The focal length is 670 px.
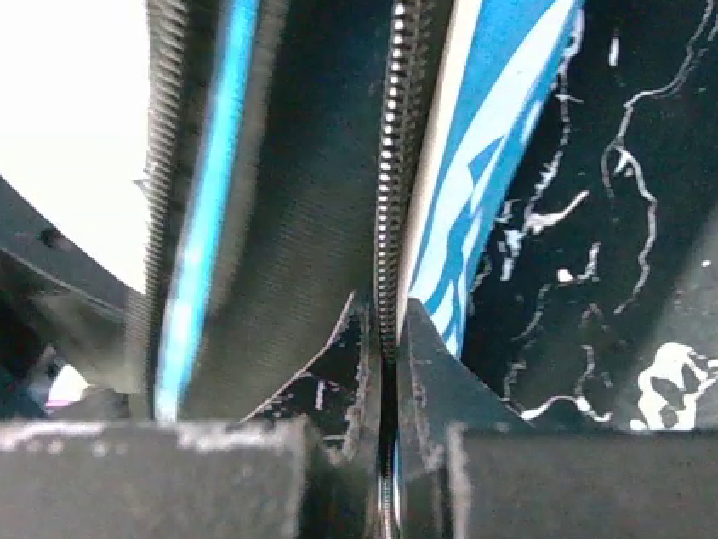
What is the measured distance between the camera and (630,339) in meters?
0.26

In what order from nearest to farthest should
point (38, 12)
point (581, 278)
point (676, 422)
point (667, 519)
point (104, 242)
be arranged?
point (667, 519) < point (676, 422) < point (581, 278) < point (38, 12) < point (104, 242)

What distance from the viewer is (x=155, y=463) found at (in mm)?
34

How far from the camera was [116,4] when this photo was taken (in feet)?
1.99

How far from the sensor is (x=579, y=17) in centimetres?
25.1

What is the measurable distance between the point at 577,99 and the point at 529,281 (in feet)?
0.28

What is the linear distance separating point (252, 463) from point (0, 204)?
20.2 cm

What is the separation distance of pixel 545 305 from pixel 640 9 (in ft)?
0.43

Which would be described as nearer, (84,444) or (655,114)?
(84,444)

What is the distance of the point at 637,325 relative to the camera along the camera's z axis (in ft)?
0.86

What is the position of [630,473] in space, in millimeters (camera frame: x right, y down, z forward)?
(13, 10, 33)

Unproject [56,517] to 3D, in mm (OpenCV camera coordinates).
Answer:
(-14, 12, 33)

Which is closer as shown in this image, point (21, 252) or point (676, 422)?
point (21, 252)

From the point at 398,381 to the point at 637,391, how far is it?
20.2 cm

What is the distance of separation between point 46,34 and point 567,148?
1.683ft

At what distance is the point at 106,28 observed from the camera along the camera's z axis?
616 mm

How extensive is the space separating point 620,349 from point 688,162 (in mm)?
82

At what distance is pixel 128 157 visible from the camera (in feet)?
2.34

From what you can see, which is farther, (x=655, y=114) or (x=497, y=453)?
(x=655, y=114)

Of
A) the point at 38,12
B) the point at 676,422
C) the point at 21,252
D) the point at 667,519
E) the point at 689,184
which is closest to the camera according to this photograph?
the point at 667,519

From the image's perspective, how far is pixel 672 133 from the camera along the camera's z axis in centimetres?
23.1

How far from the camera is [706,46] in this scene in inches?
8.43

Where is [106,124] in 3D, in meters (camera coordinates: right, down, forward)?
(-0.253, -0.146, 0.675)
